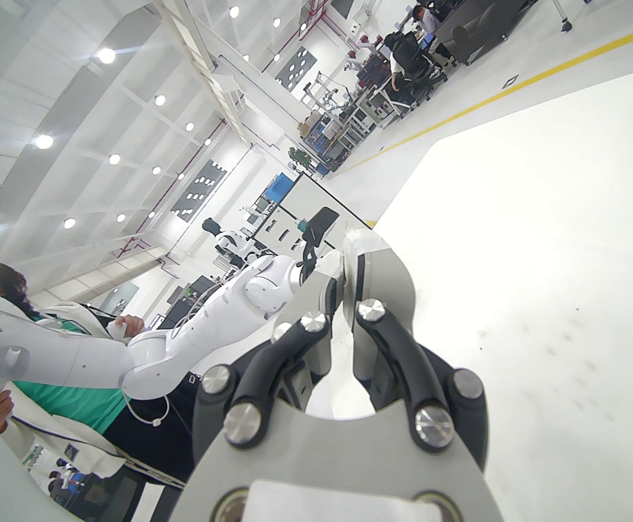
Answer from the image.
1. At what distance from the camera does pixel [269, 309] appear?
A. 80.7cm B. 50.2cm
B.
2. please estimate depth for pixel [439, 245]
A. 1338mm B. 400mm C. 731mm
B.
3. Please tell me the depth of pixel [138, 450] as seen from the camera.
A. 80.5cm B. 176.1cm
A.
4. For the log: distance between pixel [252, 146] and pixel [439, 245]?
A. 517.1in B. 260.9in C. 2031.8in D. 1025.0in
B.
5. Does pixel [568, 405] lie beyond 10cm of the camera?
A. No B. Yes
B.
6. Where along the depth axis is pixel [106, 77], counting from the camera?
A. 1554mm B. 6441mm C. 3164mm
C.
